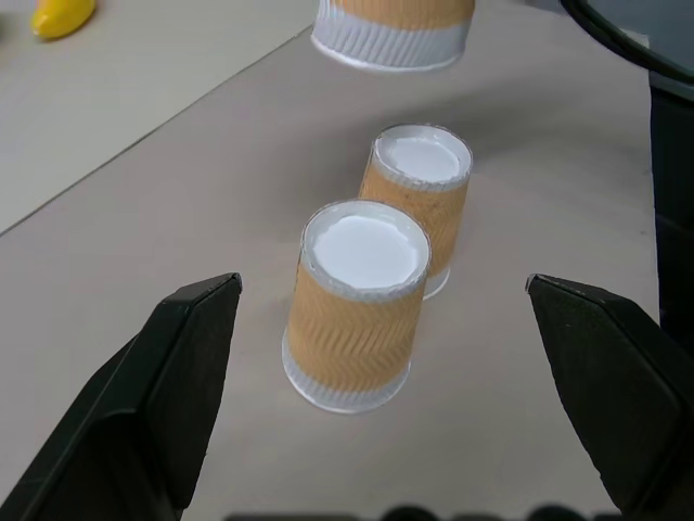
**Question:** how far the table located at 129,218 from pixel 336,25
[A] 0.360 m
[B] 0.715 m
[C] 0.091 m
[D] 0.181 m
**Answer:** [D] 0.181 m

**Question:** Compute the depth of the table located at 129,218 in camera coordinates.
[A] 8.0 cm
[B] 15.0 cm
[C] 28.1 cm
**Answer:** [C] 28.1 cm

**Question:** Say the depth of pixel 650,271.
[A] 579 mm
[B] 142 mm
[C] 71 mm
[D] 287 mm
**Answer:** [D] 287 mm

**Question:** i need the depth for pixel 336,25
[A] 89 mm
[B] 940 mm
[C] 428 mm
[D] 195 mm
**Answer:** [D] 195 mm

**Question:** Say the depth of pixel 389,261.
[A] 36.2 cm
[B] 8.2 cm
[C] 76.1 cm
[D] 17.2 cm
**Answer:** [D] 17.2 cm

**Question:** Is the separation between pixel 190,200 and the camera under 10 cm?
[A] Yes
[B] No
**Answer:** [B] No

